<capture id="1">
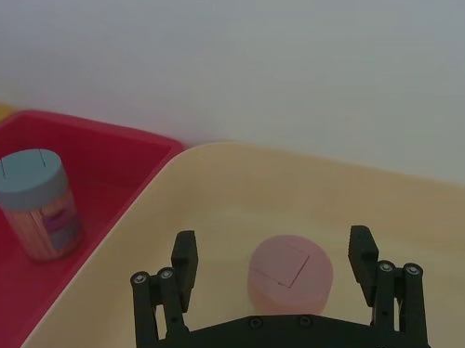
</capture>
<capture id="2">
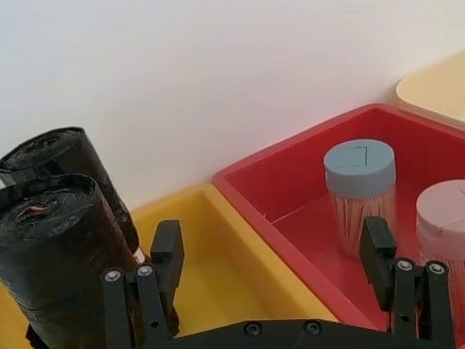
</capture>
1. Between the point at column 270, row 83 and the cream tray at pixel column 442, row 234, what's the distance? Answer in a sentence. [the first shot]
The distance separating the point at column 270, row 83 and the cream tray at pixel column 442, row 234 is roughly 0.18 m.
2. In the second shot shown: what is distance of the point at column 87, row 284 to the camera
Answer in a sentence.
The image puts the point at column 87, row 284 at a depth of 0.16 m.
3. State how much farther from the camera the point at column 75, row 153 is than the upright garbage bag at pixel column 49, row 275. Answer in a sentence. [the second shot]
How much farther the point at column 75, row 153 is than the upright garbage bag at pixel column 49, row 275 from the camera: 0.07 m.
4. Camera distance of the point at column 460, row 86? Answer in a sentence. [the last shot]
The camera sees the point at column 460, row 86 at a depth of 0.45 m.
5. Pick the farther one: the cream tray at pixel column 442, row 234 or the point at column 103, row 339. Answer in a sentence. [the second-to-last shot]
Comparing the cream tray at pixel column 442, row 234 with the point at column 103, row 339, the object at greater depth is the cream tray at pixel column 442, row 234.
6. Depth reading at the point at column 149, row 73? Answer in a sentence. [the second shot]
In camera coordinates, the point at column 149, row 73 has a depth of 0.31 m.
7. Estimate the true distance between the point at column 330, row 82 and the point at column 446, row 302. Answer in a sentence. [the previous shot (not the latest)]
The point at column 330, row 82 and the point at column 446, row 302 sit about 0.18 m from each other.
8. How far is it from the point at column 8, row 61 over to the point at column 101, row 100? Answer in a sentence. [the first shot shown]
The straight-line distance between the point at column 8, row 61 and the point at column 101, row 100 is 0.10 m.
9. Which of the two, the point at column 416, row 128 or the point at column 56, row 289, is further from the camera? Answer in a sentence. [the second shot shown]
Seen from the camera, of the point at column 416, row 128 and the point at column 56, row 289 the further one is the point at column 416, row 128.
